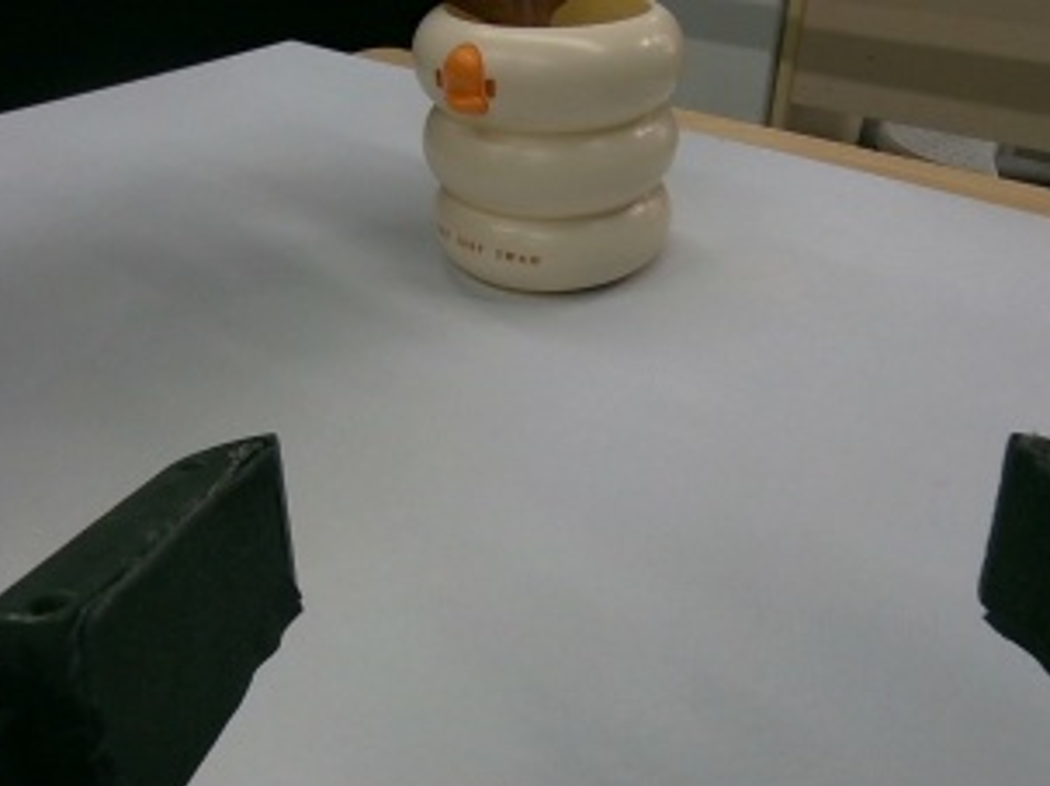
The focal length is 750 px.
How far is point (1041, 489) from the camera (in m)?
0.08
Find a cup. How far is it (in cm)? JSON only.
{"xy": [549, 147], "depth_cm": 27.0}
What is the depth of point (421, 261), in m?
0.34
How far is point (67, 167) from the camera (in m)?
0.42
